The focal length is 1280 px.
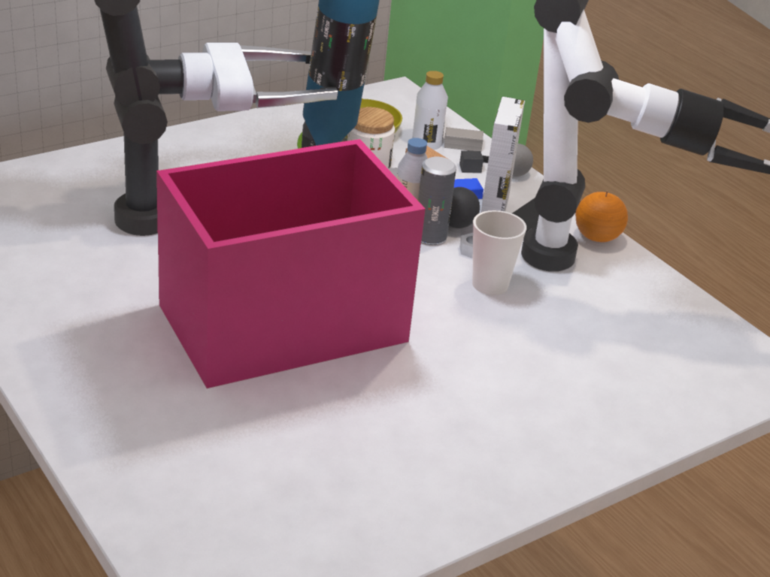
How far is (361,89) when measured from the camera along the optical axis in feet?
6.409

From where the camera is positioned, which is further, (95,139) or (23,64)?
(95,139)

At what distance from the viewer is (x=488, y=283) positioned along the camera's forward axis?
190.0 centimetres

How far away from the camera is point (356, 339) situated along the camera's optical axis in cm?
175.1

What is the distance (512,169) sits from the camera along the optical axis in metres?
2.082

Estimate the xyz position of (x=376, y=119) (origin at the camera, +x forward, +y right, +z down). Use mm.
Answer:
(2135, -14, -284)

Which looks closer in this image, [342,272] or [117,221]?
[342,272]

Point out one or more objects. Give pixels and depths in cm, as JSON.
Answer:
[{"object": "can", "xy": [436, 197], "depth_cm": 196.0}, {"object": "bottle", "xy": [339, 66], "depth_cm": 189.9}]

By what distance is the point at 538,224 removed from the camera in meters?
1.971

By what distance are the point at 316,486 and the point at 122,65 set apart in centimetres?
68.3

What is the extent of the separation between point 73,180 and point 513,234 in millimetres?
728

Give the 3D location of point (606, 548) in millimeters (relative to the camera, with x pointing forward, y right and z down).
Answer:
(2578, 447, 525)

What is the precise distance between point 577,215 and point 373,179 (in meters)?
0.424

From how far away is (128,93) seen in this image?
6.023 ft

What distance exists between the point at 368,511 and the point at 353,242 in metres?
0.352

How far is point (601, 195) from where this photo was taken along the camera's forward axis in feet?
6.676

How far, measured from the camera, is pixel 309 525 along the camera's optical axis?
1489 mm

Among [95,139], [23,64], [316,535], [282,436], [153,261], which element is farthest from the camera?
[95,139]
